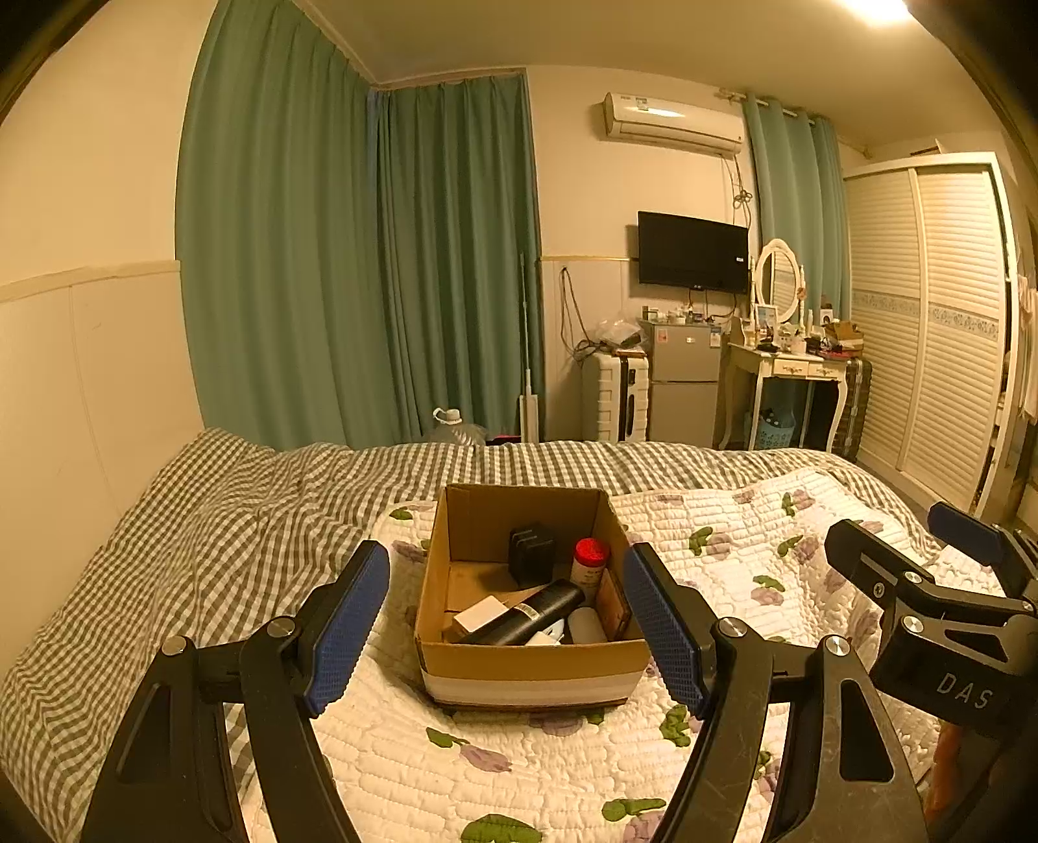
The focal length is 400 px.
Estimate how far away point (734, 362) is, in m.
2.011
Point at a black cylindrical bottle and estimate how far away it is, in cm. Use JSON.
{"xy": [529, 613], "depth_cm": 35.1}
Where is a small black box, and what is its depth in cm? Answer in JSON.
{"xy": [532, 554], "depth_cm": 42.0}
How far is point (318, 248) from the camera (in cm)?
139.1
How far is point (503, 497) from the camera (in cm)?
44.2
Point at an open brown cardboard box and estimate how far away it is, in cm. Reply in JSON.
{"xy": [532, 661], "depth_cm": 25.3}
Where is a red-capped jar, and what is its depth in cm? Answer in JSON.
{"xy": [590, 561], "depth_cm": 38.0}
